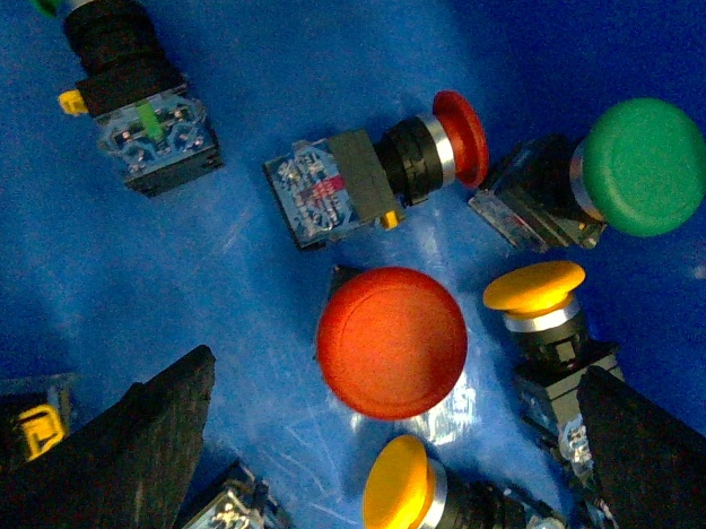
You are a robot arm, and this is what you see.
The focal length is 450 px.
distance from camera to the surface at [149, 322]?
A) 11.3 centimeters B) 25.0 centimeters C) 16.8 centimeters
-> C
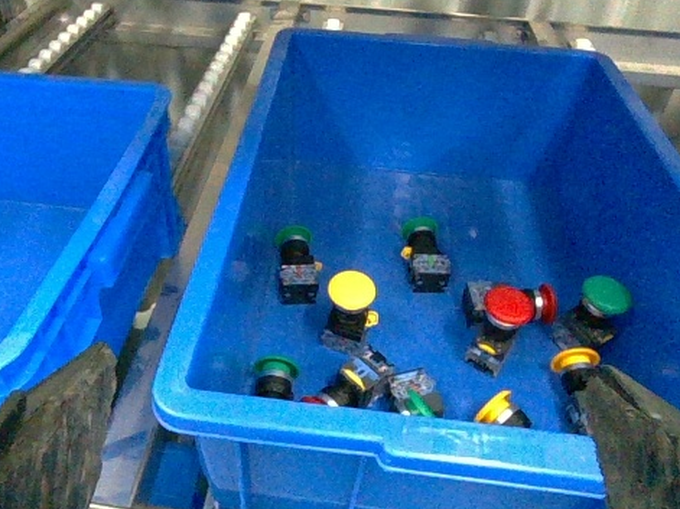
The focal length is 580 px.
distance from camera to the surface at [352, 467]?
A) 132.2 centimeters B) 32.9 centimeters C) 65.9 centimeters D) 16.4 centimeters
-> B
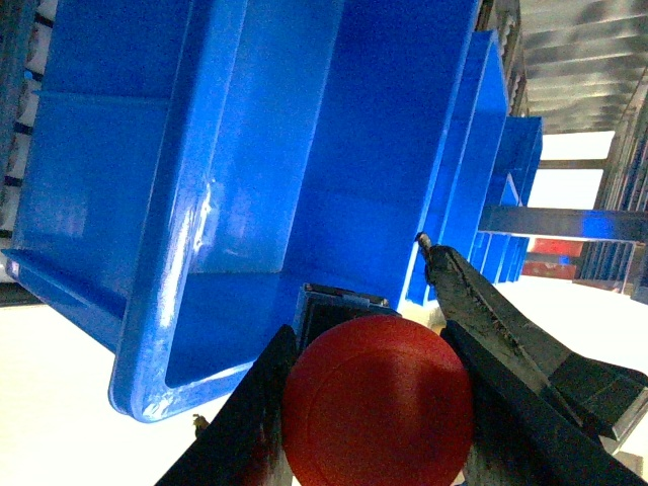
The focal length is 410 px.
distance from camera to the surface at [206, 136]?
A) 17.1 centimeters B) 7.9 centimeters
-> A
